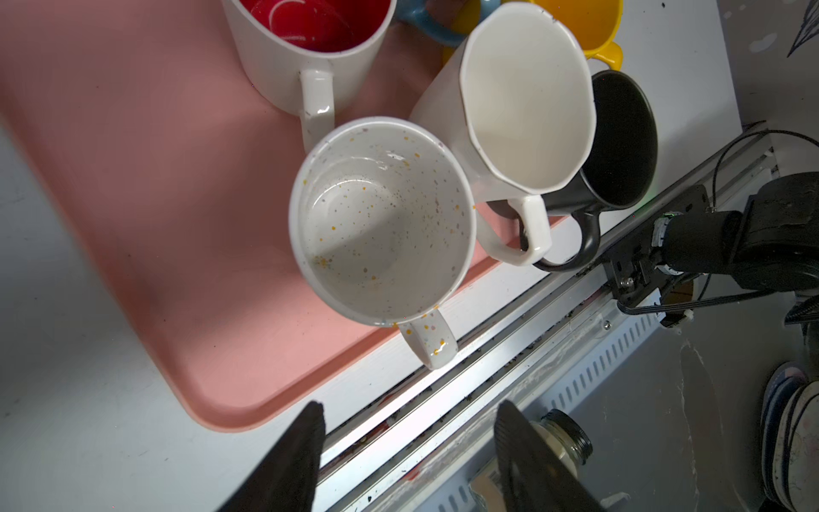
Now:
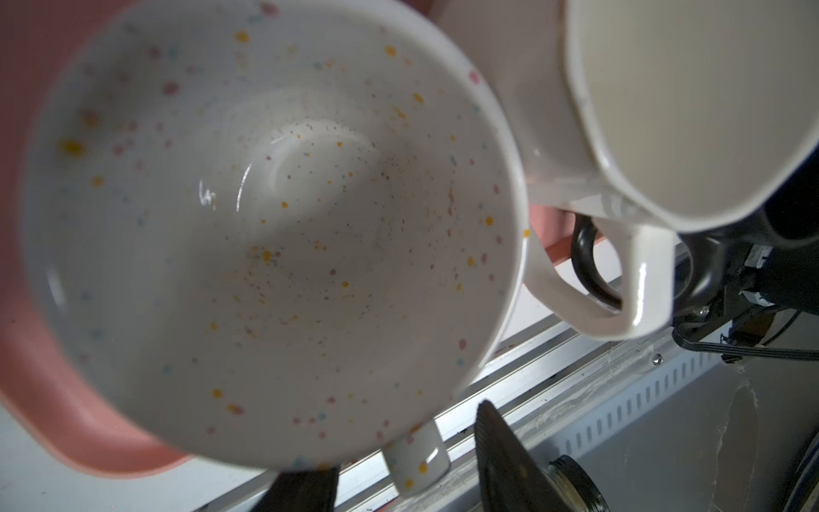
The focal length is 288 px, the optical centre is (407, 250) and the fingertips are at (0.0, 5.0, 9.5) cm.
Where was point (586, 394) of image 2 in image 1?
[558, 358]
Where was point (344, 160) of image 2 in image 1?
[367, 197]
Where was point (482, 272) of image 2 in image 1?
[458, 233]
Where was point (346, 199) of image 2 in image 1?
[370, 221]
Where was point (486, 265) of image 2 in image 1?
[459, 228]
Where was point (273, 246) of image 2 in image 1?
[327, 255]
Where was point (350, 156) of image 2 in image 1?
[371, 195]
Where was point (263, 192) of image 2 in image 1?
[320, 221]
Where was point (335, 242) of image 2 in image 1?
[365, 250]
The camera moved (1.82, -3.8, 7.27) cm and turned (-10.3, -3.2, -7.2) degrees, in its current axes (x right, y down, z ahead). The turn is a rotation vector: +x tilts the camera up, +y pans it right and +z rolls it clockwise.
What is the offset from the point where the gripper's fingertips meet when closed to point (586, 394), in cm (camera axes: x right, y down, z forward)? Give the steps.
In image 1: (558, 358)
Lens distortion: small
Without the rotation = (558, 358) rotated by (10.3, 3.2, 7.2) degrees = (559, 323)
Shift in y = 323 - 394 = -71 px
Pixels from centre = 323 - 250 = 73 px
Depth = (focal length × move down - pixels from centre × move ahead) / shift = (288 × (-3.8) - 73 × 7.27) / (-71) = (-1094.4 - 530.71) / (-71) = -1625.11 / (-71) = 22.9 cm
Right of the camera ≈ 14.3 cm
Down from the camera ≈ 10.7 cm
From the fingertips = (right, down, depth) - fingertips = (14.3, 10.7, 22.9) - (0.0, 5.0, 9.5) = (14.3, 5.7, 13.4) cm
Between the fingers? no
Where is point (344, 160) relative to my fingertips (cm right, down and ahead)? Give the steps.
In image 1: (367, 197)
Lens distortion: small
Without the rotation = (367, 197) rotated by (10.3, 3.2, 7.2) degrees = (392, 138)
Shift in x = 392 - 344 = 48 px
Pixels from centre = 392 - 407 = -15 px
Depth = (focal length × move right - pixels from centre × move ahead) / shift = (288 × 1.82 - (-15) × 7.27) / 48 = (524.16 - (-109.05)) / 48 = 633.21 / 48 = 13.2 cm
Right of the camera ≈ -2.9 cm
Down from the camera ≈ -3.9 cm
From the fingertips = (right, down, depth) - fingertips = (-2.9, -3.9, 13.2) - (0.0, 5.0, 9.5) = (-2.9, -8.9, 3.7) cm
Between the fingers? no
